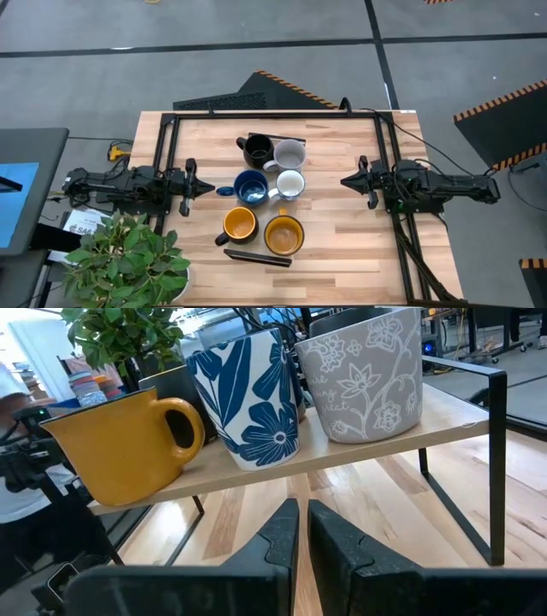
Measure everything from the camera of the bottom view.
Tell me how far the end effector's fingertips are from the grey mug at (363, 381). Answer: Roughly 14.0 cm
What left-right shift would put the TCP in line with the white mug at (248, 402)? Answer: 3.5 cm to the left
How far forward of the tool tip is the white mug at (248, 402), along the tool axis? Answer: Roughly 13.3 cm
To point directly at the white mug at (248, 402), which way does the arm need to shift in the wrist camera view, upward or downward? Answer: Up
